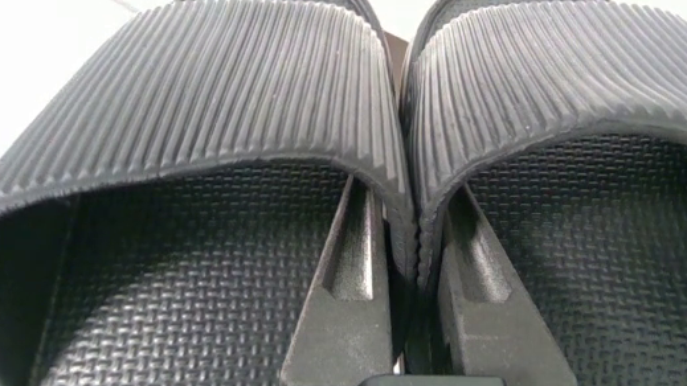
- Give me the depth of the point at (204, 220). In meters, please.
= 0.118
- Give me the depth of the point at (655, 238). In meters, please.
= 0.111
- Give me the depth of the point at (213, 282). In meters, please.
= 0.113
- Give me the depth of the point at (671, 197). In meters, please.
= 0.115
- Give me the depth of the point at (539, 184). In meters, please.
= 0.116
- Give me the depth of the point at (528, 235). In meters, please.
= 0.112
